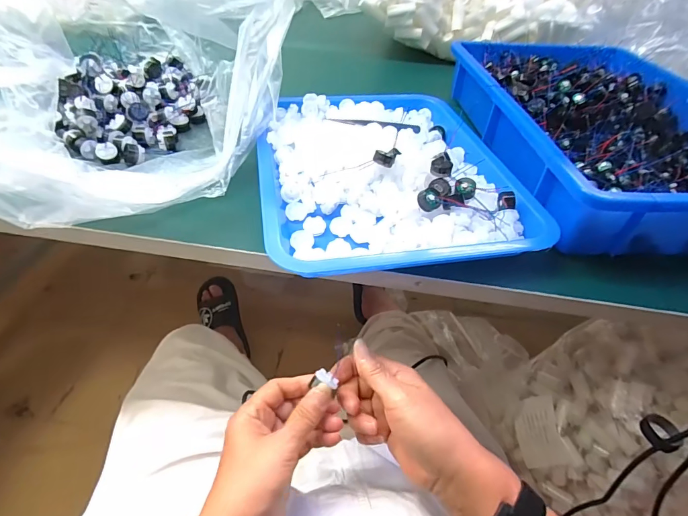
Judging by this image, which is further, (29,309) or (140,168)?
(29,309)

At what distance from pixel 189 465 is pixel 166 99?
0.440 meters

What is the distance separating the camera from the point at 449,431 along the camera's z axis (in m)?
0.289

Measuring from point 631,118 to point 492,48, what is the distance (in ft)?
0.729

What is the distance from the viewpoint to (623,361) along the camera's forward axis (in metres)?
0.526

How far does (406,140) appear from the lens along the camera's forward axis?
452 millimetres

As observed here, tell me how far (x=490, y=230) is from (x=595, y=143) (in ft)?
0.825

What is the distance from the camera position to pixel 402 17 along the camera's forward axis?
2.206 feet

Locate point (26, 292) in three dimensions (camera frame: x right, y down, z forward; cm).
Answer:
(-93.9, 10.2, 116.3)

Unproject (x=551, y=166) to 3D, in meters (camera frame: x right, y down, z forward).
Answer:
(0.189, -0.083, 0.358)

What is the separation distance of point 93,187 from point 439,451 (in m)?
0.357

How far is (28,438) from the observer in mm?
908

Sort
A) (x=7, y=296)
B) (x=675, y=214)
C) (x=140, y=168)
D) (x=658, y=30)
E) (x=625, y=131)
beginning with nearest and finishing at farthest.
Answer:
(x=675, y=214) → (x=140, y=168) → (x=625, y=131) → (x=658, y=30) → (x=7, y=296)

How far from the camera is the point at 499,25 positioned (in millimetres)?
653

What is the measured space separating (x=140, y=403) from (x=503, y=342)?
1.827 feet

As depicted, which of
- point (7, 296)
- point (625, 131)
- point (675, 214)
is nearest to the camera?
point (675, 214)

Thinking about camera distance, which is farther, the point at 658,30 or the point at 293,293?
the point at 293,293

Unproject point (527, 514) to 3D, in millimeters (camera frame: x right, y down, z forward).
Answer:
(127, 179, 273)

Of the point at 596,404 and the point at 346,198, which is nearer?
the point at 346,198

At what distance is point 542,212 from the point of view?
0.365 metres

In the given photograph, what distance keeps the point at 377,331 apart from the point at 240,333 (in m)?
0.491

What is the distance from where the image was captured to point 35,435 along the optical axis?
91.2 centimetres

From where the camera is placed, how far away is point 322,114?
0.508 meters
